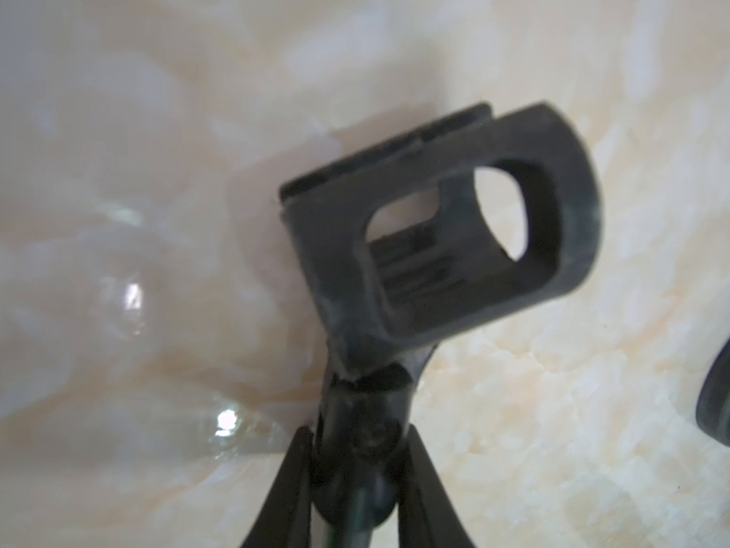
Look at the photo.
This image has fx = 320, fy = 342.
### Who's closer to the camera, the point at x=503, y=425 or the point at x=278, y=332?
the point at x=278, y=332

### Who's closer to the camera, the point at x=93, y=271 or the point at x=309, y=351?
the point at x=93, y=271

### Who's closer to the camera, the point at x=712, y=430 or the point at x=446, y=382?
the point at x=446, y=382

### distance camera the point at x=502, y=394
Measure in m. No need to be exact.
0.12 meters

